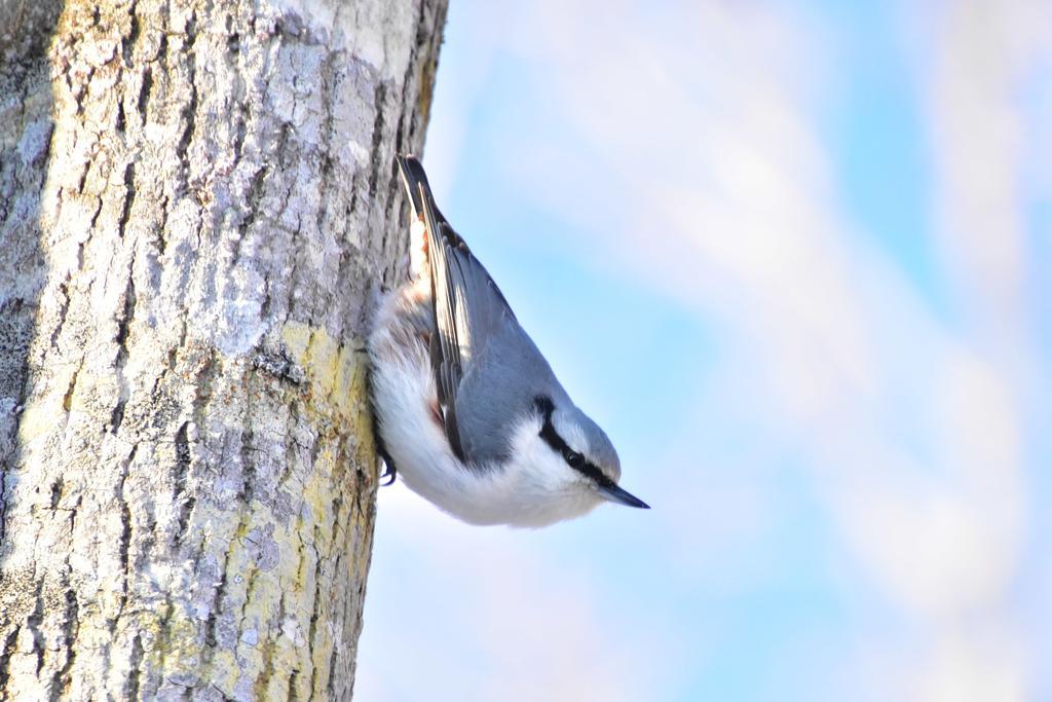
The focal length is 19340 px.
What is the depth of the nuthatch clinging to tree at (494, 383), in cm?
588.6
